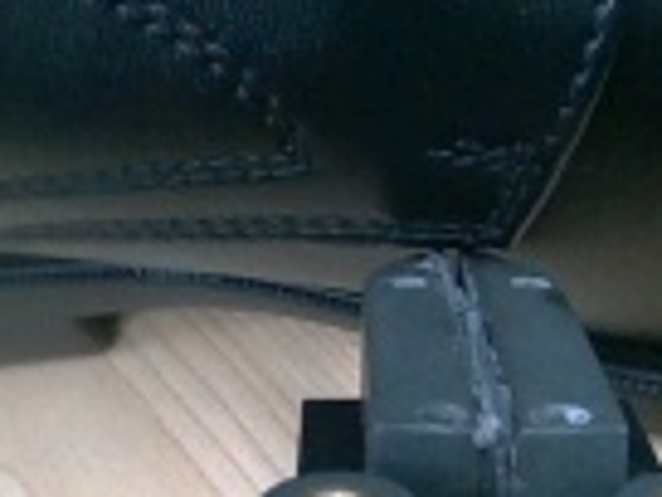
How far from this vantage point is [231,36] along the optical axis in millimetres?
87

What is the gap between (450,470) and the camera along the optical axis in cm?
7.7

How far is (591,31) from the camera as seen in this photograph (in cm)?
8.6

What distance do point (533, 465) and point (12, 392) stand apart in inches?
4.38

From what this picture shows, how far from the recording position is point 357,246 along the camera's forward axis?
106 millimetres

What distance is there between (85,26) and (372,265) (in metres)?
0.038

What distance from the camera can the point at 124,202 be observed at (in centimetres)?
9.9

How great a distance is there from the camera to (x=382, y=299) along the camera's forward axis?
0.095 m

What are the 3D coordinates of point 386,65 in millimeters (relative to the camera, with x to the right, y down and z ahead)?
(5, -15, 89)

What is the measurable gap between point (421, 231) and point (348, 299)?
0.030m

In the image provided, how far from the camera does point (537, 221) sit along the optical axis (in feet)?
0.322

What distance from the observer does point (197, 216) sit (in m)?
0.101

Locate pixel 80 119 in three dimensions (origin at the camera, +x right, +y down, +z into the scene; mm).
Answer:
(-21, -11, 91)

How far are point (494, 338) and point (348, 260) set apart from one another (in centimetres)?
2.6

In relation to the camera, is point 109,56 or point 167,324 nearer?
point 109,56

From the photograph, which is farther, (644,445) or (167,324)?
(167,324)

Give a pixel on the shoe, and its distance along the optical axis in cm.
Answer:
[557,17], 8.6 cm

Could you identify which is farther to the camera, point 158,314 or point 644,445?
point 158,314
